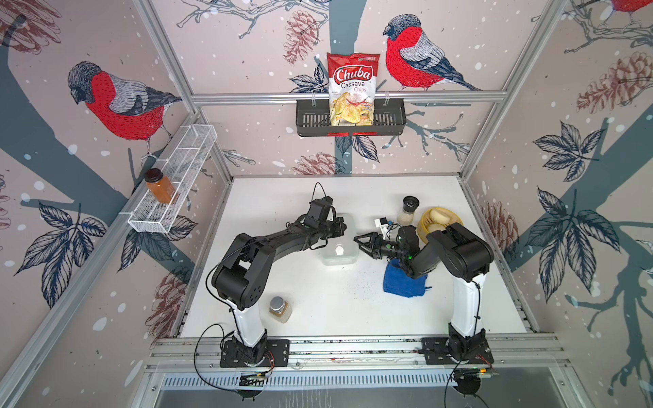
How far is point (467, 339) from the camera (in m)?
0.636
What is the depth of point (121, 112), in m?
0.672
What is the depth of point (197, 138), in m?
0.946
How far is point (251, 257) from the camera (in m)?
0.550
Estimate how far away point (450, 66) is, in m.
0.899
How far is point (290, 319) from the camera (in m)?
0.811
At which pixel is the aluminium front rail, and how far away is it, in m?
(203, 352), 0.761 m
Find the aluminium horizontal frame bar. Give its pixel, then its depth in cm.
(204, 98), 95.6 cm
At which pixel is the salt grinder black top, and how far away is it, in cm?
(411, 203), 97.7 cm
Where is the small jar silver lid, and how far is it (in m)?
(277, 304), 0.740 m
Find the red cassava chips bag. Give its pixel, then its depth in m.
(352, 77), 0.864 m
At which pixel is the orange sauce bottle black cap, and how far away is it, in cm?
(159, 186), 67.3 cm
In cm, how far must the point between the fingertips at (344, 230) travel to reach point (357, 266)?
14.5
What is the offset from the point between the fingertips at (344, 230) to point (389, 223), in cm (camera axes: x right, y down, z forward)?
16.7, -2.8, -1.8
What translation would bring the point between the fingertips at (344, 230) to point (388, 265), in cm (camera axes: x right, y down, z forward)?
16.1, 12.8, -3.3
